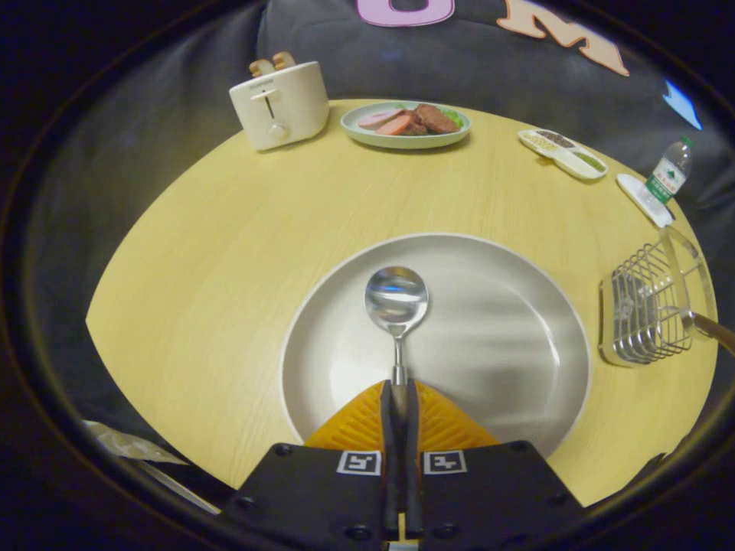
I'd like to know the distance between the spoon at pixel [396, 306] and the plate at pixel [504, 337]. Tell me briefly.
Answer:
Around 8.8 cm.
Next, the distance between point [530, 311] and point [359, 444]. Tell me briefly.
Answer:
I get 16.9 cm.
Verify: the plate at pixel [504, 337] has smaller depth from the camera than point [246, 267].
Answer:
yes
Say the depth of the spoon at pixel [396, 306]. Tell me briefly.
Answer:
Close to 17.6 cm.
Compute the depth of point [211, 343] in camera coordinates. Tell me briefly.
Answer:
Point [211, 343] sits about 20.5 cm away.
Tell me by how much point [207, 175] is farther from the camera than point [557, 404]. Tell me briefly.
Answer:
Point [207, 175] sits 28.2 cm further back.
